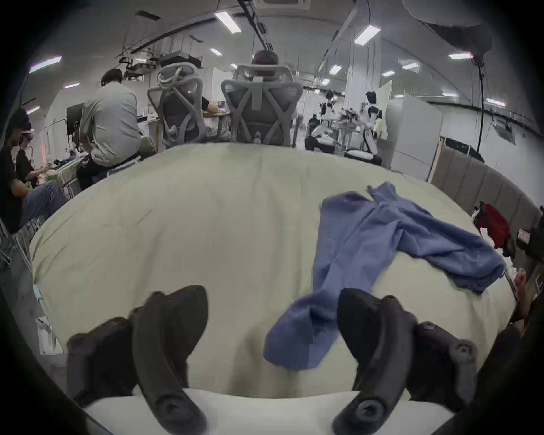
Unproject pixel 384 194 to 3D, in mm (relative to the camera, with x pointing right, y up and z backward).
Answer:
(351, 75, -423)

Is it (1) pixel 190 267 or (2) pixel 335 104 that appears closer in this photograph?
(1) pixel 190 267

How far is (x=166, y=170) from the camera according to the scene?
488 mm

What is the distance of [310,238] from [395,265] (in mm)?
152

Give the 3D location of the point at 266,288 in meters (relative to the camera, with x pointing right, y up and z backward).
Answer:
(-0.007, -0.079, -0.170)

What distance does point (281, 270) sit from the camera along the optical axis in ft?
0.639

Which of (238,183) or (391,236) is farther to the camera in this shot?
(238,183)

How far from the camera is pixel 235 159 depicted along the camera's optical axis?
61.0cm

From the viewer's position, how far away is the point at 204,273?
0.177 m

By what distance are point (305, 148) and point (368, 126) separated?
154.2 centimetres

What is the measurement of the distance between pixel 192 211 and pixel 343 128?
13.574 feet

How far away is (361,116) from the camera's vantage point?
2.135m

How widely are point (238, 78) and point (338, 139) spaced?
13.125ft

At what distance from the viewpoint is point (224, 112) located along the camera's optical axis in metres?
1.160

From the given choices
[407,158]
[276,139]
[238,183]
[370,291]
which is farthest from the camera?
[407,158]

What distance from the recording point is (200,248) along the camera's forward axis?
21.0 centimetres

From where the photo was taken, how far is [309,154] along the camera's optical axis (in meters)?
0.831

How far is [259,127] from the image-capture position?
1.005 metres

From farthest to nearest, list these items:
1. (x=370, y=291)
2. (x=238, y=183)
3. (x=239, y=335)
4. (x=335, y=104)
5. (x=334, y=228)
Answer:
(x=335, y=104)
(x=238, y=183)
(x=334, y=228)
(x=370, y=291)
(x=239, y=335)

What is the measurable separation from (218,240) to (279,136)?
42.57 inches

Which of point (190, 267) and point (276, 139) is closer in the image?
point (190, 267)

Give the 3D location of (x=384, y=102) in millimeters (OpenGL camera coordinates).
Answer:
(2389, 2482, -2301)

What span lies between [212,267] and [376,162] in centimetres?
314.5
